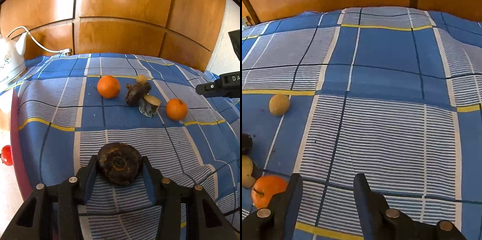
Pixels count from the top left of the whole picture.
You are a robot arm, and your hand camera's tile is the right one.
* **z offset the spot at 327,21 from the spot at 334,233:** 16.6 cm
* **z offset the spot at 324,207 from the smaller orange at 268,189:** 2.1 cm
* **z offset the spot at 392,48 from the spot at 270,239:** 20.4 cm
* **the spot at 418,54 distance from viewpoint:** 25.3 cm
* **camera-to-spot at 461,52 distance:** 23.4 cm
